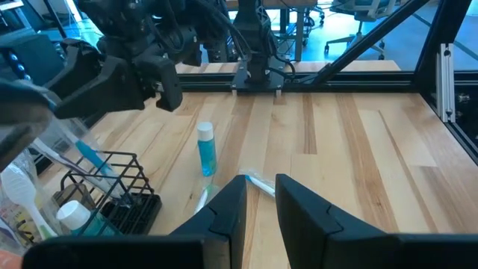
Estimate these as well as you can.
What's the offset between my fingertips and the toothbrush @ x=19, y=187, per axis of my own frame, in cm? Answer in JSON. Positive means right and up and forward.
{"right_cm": -16.0, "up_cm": -3.2, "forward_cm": 4.3}
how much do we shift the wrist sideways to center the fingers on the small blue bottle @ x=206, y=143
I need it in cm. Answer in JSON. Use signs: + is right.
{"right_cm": -6.1}
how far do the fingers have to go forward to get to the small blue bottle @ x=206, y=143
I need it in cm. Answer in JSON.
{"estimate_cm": 23.4}
